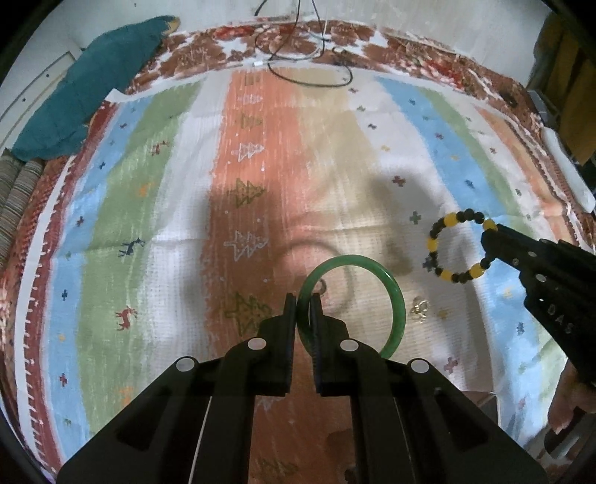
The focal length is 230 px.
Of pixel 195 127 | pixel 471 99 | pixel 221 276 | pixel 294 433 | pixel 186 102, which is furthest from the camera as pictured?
pixel 471 99

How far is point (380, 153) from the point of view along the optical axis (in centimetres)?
28.4

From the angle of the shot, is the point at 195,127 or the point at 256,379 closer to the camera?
the point at 256,379

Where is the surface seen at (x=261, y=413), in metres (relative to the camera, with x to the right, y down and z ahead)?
(-0.033, 0.135, 0.146)

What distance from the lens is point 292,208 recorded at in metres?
0.237

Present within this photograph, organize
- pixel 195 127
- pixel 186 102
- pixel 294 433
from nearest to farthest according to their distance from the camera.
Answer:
pixel 294 433, pixel 195 127, pixel 186 102

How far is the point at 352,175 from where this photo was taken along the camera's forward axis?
26.3 cm

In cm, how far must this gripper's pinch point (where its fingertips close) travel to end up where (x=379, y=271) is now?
5.2

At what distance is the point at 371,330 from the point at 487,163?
400 millimetres

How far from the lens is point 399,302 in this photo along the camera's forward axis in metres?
0.130

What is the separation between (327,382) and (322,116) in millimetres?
347

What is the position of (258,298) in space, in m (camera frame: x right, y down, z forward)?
(-0.038, 0.046, 0.193)

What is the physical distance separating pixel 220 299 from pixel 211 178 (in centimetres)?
14.3

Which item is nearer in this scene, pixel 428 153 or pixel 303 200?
pixel 303 200

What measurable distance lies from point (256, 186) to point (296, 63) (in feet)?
1.233

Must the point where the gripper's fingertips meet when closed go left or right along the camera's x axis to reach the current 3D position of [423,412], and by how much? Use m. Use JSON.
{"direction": "right", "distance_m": 0.031}

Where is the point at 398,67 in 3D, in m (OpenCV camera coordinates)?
(0.270, -0.502, 0.455)

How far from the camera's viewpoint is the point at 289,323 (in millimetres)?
88

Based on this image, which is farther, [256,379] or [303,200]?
[303,200]

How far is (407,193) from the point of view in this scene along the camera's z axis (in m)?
0.257

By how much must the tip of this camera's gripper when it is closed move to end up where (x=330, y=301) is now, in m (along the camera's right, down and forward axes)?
(0.026, 0.015, 0.069)

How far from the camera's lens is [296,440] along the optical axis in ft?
0.454

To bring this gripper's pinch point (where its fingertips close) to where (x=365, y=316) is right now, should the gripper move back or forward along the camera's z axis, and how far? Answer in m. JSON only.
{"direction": "forward", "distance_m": 0.066}

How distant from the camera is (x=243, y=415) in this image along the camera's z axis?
4.2 centimetres

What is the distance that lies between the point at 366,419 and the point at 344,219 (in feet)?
0.685

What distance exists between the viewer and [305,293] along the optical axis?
121mm

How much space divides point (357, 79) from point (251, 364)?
51.8cm
